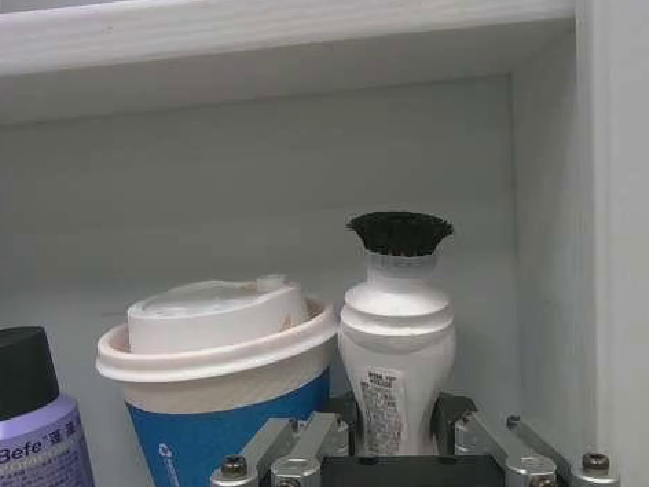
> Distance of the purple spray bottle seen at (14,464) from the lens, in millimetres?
190 millimetres.
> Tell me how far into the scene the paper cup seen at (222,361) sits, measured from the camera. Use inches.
6.7 inches.
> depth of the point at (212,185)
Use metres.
0.264 metres.
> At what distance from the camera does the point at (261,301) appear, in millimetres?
185 millimetres.
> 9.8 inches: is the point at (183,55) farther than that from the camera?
Nope.
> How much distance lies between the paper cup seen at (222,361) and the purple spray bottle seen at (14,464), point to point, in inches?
3.5 inches.
